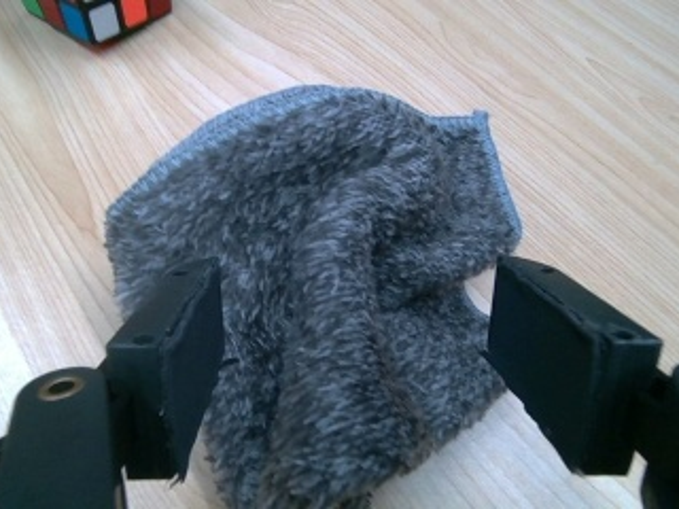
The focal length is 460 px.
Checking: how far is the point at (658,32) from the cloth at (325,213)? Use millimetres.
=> 314 mm
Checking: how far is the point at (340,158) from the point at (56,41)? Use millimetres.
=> 186 mm
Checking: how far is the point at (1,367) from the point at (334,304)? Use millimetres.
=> 116 mm
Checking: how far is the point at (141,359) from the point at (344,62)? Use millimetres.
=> 226 mm
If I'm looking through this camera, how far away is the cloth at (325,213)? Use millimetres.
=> 139 mm
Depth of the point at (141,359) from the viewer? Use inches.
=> 2.5 in
